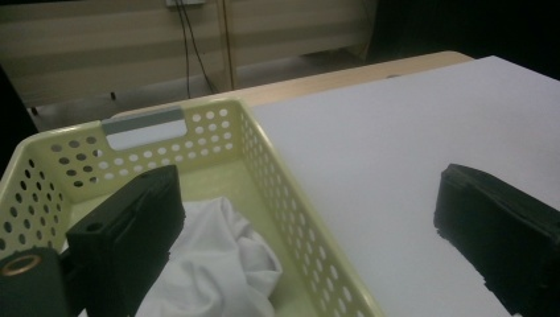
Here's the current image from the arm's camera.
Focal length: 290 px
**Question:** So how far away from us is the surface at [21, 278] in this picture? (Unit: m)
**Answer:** about 0.05 m

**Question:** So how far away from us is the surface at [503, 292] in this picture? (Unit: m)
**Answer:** about 0.07 m

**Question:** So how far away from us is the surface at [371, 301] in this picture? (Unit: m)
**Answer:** about 0.15 m

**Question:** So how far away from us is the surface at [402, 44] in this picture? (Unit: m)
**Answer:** about 1.53 m

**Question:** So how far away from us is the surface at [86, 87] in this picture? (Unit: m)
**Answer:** about 1.25 m

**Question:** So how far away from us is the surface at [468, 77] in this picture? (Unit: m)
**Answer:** about 0.56 m

